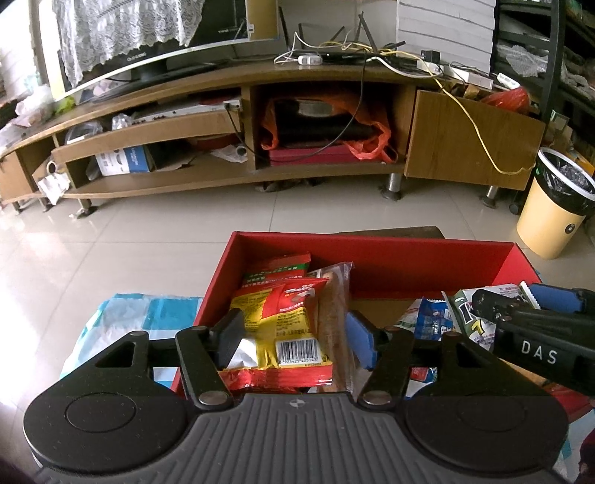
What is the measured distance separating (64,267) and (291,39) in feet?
3.464

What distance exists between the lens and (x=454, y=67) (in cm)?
59.8

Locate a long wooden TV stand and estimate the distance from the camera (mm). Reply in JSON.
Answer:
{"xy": [186, 123], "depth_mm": 564}

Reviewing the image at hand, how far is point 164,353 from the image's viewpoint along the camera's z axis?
0.286ft

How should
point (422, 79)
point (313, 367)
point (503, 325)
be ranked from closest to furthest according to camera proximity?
point (503, 325) < point (313, 367) < point (422, 79)

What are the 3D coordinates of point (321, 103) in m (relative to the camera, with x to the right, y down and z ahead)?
(0.065, -0.382, 0.640)

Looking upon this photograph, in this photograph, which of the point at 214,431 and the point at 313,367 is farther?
the point at 313,367

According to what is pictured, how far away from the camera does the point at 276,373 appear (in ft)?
0.445

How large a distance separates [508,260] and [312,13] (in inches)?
36.67

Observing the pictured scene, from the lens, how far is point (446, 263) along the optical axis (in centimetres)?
23.2

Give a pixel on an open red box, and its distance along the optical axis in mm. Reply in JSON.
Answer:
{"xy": [372, 242], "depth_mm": 227}

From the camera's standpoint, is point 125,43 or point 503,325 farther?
point 125,43

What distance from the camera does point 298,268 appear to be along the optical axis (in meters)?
0.227

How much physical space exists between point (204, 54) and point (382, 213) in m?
0.812

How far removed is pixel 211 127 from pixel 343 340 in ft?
1.870

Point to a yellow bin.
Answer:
[554,216]

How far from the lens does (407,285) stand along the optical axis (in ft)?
0.813

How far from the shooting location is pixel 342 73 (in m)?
0.524

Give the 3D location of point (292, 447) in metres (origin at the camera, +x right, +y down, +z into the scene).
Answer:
(-0.001, 0.038, 0.044)

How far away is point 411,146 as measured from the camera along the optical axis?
1.978ft
